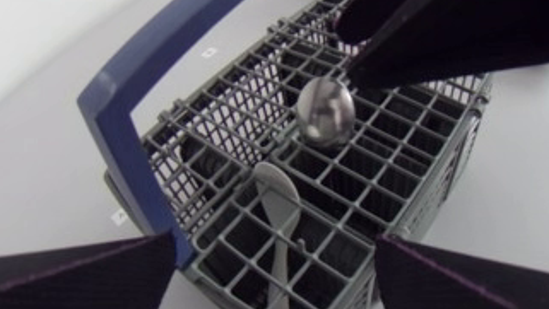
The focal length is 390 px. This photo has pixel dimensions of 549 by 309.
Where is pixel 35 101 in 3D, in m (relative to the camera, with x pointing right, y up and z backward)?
(-0.353, 0.075, -0.489)

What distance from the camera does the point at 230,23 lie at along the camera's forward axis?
1.668ft

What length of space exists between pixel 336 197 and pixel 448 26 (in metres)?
0.094

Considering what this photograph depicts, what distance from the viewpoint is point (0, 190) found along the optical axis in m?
0.388

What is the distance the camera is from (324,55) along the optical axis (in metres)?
0.238

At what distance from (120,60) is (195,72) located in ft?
1.148

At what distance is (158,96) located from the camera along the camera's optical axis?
0.433 metres

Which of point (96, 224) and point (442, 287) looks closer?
point (442, 287)

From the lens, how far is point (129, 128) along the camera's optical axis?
11.1cm

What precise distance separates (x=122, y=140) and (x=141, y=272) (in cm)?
4.2

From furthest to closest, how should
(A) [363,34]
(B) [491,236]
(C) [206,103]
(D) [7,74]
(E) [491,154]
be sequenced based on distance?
(D) [7,74]
(E) [491,154]
(B) [491,236]
(C) [206,103]
(A) [363,34]

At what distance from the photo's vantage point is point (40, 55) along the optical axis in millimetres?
549

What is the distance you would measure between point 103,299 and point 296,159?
0.431 feet

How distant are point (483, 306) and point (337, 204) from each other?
0.125 metres

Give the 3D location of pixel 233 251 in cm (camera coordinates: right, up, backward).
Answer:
(-1.8, -4.2, -16.4)

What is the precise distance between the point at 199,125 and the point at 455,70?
14.8 centimetres

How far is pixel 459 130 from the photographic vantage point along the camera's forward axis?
0.185 m

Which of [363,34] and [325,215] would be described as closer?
[363,34]

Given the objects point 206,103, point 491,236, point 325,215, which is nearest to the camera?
point 325,215

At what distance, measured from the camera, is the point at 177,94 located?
429 mm

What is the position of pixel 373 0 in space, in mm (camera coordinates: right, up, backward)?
(38, 60, -139)

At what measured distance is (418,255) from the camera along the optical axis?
79 millimetres

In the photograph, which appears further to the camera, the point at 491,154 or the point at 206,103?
the point at 491,154
